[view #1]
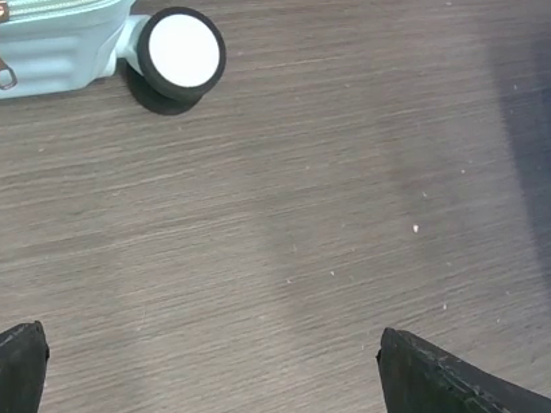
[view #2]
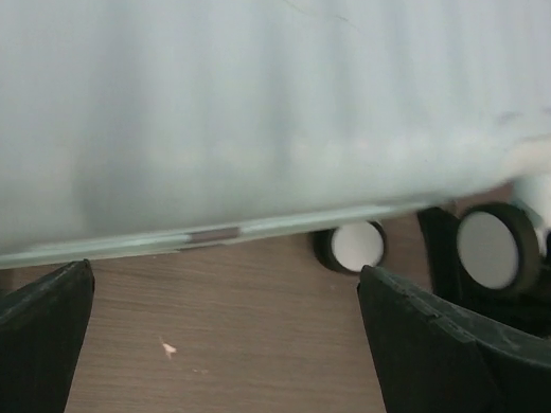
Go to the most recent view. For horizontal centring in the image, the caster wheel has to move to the left.
